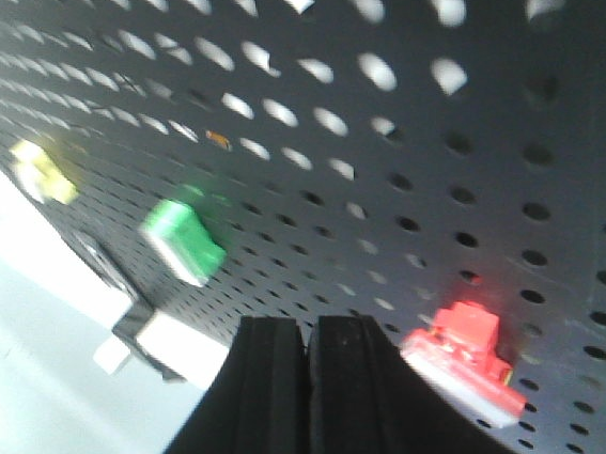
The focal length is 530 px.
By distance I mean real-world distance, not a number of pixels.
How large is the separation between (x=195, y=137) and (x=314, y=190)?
0.055m

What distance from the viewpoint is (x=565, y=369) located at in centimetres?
16.9

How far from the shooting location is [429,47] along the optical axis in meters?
0.115

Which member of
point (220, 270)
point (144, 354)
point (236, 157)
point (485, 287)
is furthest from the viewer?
point (144, 354)

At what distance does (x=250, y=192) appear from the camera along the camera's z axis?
208 millimetres

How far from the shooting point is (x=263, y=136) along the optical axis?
17.4 centimetres

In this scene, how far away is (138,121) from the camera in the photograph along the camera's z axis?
0.728ft

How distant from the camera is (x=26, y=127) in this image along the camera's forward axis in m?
0.318

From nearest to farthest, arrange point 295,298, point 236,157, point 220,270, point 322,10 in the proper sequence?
1. point 322,10
2. point 236,157
3. point 295,298
4. point 220,270

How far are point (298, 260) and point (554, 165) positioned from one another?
4.91 inches

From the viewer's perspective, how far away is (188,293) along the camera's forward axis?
368mm

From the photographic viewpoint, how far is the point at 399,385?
8.3 cm

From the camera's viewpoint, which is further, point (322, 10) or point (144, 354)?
point (144, 354)

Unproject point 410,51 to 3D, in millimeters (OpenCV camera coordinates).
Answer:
(24, -39, 118)

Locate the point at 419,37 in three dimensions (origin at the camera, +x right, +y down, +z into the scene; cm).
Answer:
(2.5, -4.1, 11.5)

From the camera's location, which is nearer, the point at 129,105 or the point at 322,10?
the point at 322,10

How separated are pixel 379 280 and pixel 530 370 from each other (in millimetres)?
58

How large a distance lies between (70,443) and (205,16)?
139.9 cm

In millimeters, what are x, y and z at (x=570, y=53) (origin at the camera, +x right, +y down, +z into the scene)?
(50, -32, 99)

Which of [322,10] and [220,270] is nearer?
[322,10]

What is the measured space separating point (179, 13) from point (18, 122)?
0.692 feet

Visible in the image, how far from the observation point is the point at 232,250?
10.25 inches
